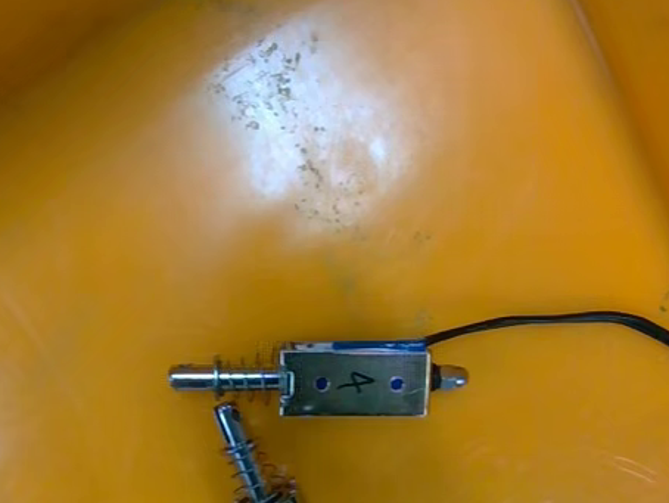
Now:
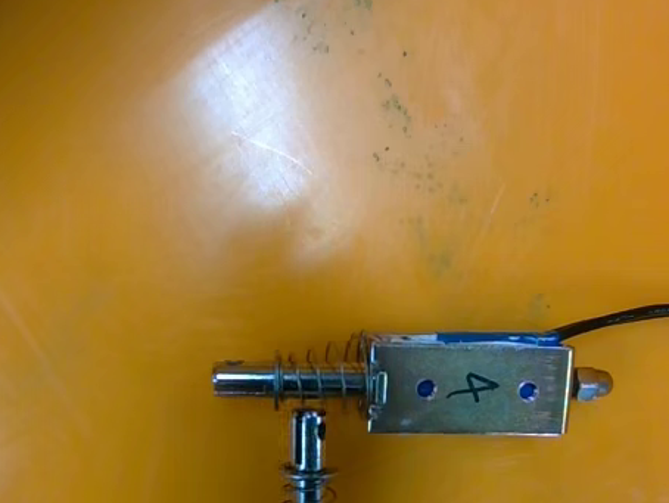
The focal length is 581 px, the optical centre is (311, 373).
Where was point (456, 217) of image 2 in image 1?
[357, 251]
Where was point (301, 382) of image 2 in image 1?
[232, 380]
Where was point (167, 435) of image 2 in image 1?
[143, 414]
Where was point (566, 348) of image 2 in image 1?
[425, 352]
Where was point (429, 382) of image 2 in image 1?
[324, 379]
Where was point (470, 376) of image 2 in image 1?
[354, 374]
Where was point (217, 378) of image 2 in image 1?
[173, 377]
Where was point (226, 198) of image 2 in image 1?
[183, 238]
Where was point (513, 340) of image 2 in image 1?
[389, 346]
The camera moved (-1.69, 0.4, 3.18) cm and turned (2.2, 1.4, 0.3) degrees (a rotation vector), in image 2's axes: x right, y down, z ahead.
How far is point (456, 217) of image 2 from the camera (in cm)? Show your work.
Same point in image 1: (357, 251)
Lens distortion: small
With the camera's turn undone = (357, 251) rotated by (-2.2, -1.4, -0.3) degrees = (342, 274)
Shift in x = 342 - 456 = -114 px
Pixels from centre = 342 - 311 = 31 px
Depth = (focal length · move right - pixels from centre · move ahead) / shift = (581 · (-1.69) - 31 · 3.18) / (-114) = (-981.89 - 98.58) / (-114) = -1080.47 / (-114) = 9.5 cm
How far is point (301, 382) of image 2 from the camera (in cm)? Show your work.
Same point in image 1: (232, 380)
Lens distortion: small
With the camera's turn undone = (232, 380) rotated by (-2.2, -1.4, -0.3) degrees = (217, 403)
Shift in x = 217 - 301 = -84 px
Pixels from centre = 217 - 311 = -94 px
Depth = (focal length · move right - pixels from centre · move ahead) / shift = (581 · (-1.69) - (-94) · 3.18) / (-84) = (-981.89 - (-298.92)) / (-84) = -682.97 / (-84) = 8.1 cm
